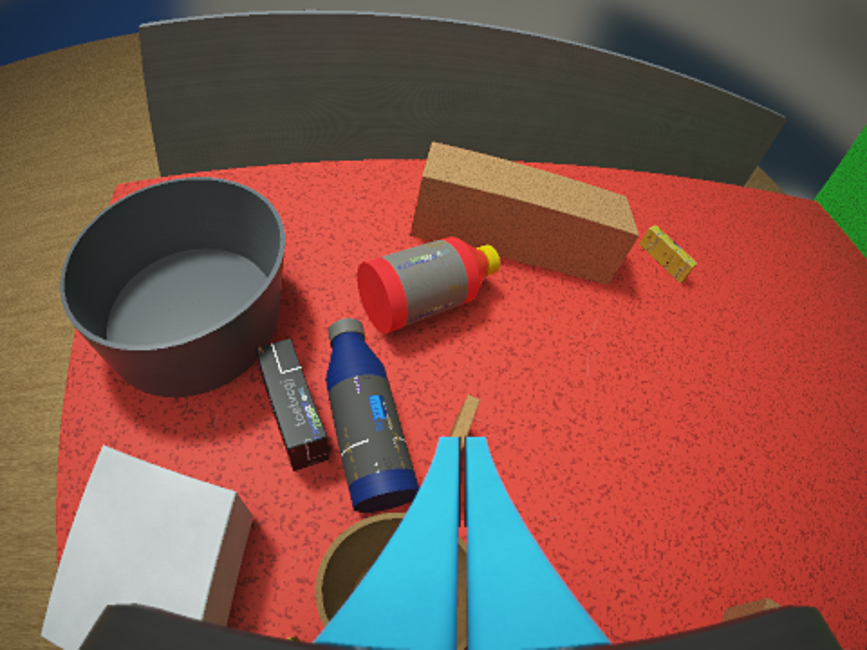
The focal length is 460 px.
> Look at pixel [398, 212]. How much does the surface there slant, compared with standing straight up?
90°
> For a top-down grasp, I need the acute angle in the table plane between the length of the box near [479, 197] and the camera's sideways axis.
7°
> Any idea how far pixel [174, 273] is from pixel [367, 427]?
10.4 inches
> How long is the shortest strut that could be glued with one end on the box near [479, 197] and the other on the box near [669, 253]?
2.9 inches
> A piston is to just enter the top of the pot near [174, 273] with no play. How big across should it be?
7.4 inches
